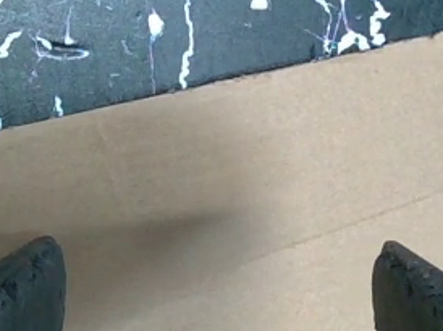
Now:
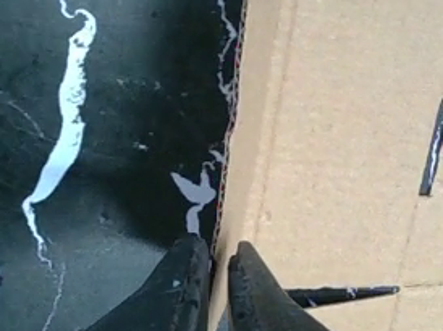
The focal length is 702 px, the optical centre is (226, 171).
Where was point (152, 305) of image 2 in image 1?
on the gripper
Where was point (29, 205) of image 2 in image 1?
out of view
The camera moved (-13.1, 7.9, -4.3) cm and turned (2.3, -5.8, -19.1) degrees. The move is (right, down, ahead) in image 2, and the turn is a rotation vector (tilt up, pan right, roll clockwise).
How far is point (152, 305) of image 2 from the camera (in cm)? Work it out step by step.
Same point in image 1: it moves with the camera, so can't triangulate
Depth by eye ≈ 10.3 cm
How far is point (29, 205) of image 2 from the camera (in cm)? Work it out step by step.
Same point in image 1: out of view, so can't triangulate
Depth by eye ≈ 17.3 cm
